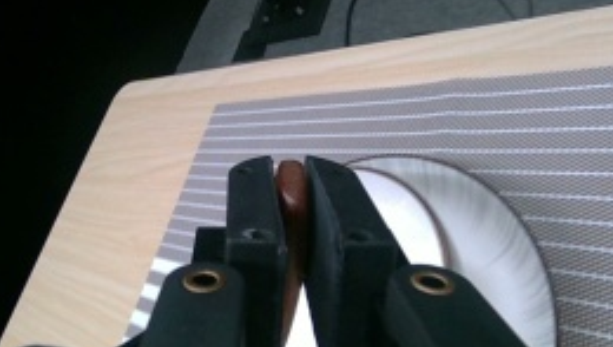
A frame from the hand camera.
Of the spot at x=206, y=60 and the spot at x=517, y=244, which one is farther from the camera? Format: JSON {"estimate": "spot at x=206, y=60"}
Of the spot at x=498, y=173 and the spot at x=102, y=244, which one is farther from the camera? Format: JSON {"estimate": "spot at x=102, y=244"}
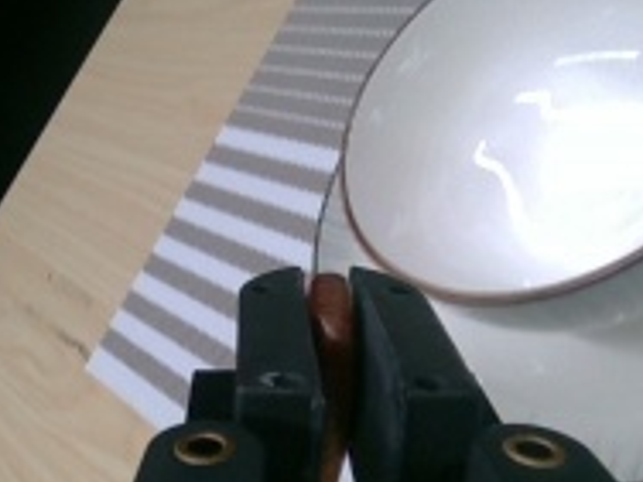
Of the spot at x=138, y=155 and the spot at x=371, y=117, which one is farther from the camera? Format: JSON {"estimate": "spot at x=138, y=155"}
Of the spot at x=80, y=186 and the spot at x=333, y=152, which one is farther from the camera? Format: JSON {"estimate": "spot at x=80, y=186"}
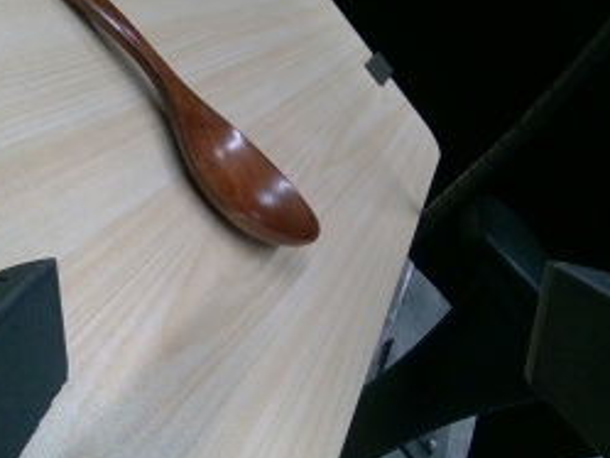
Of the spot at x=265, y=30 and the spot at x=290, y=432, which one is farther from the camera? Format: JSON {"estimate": "spot at x=265, y=30"}
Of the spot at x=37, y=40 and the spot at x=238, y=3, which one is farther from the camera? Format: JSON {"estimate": "spot at x=238, y=3"}
